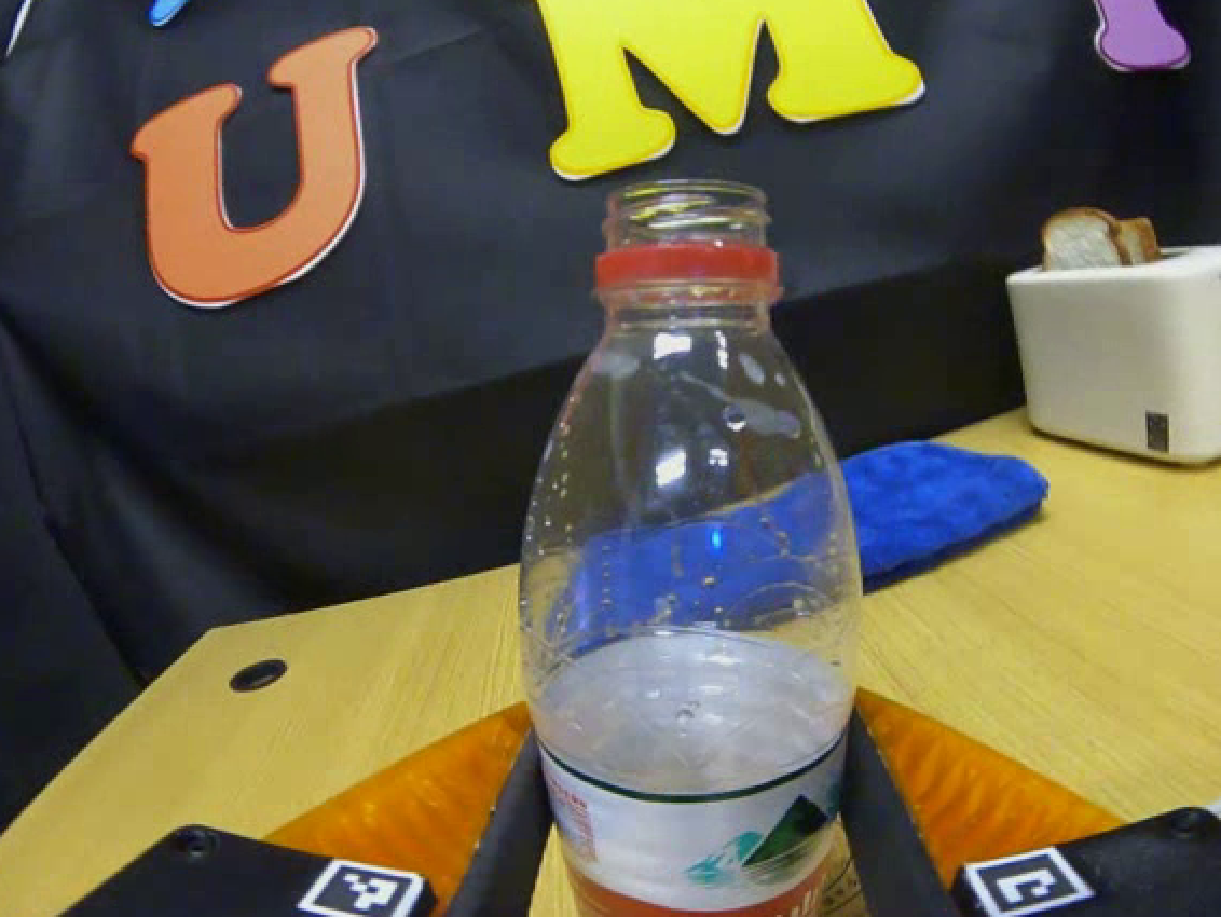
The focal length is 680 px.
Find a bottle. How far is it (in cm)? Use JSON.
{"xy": [691, 544], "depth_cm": 9.3}
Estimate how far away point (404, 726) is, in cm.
32.2
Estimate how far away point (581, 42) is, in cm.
51.3
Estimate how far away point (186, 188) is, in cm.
49.2
